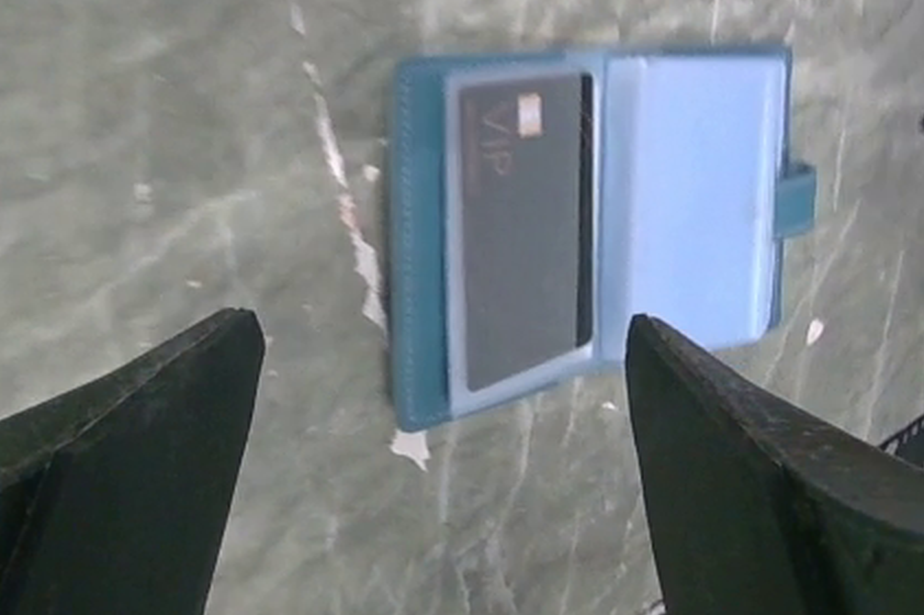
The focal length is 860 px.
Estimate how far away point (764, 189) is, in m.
0.289
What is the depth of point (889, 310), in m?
0.364
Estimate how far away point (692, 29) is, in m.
0.281
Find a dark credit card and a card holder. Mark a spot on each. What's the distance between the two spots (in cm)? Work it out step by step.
Dark credit card: at (527, 130), depth ≈ 24.1 cm
Card holder: at (648, 192), depth ≈ 27.0 cm
Difference across the image ≈ 4.3 cm
Depth difference = 27.0 − 24.1 = 2.9 cm
Total distance = √(difference across the image² + depth difference²) = √(4.3² + 2.9²) = 5.2 cm
